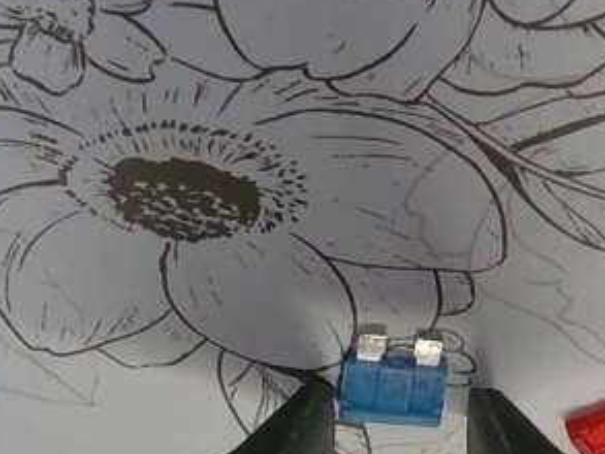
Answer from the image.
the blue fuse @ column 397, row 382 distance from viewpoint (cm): 14.3
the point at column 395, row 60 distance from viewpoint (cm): 11.4
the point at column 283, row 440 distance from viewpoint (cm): 11.1
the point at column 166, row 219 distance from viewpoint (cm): 13.2
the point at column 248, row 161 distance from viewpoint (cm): 12.5
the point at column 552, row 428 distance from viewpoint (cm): 15.0
